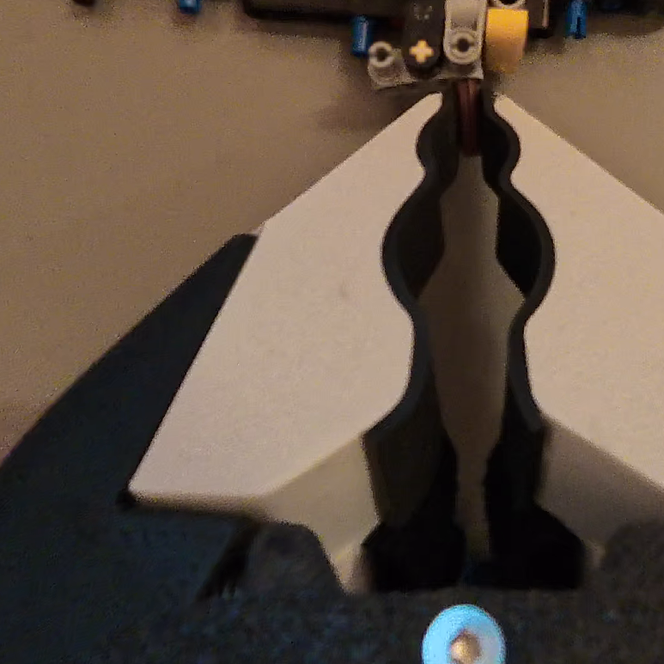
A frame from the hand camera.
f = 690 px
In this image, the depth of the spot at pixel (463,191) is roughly 6.0 inches.
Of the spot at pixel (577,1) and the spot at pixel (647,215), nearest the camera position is the spot at pixel (647,215).
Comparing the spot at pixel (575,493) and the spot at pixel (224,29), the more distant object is the spot at pixel (224,29).
